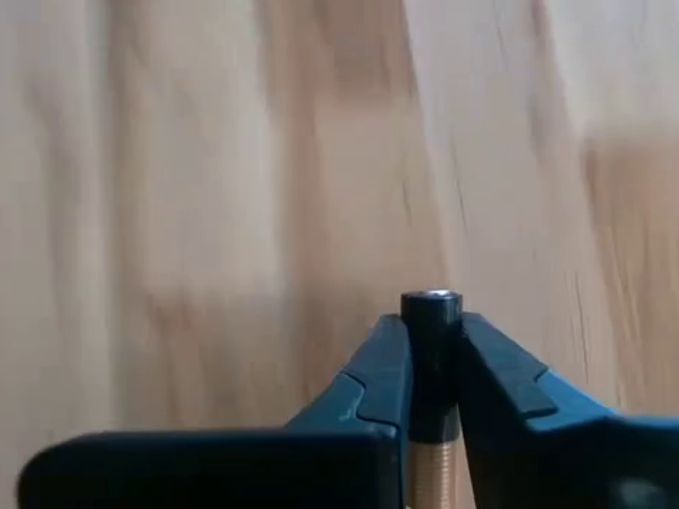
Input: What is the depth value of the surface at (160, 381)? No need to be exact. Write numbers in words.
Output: one hundred twenty millimetres
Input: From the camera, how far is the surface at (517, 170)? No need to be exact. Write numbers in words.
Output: one hundred twenty-five millimetres
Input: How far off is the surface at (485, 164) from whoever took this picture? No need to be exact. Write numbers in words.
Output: one hundred twenty-six millimetres
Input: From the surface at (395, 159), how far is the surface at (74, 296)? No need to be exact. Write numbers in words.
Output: ninety-one millimetres
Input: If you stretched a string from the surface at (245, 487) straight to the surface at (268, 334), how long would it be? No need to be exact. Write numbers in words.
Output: eighty-five millimetres
